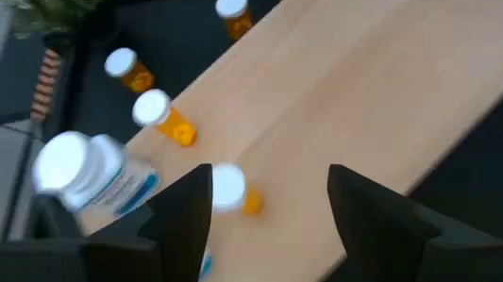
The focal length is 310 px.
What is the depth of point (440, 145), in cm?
21.0
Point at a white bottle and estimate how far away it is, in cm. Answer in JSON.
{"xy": [85, 170], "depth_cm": 18.9}
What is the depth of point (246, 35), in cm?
29.3
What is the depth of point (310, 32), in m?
0.274
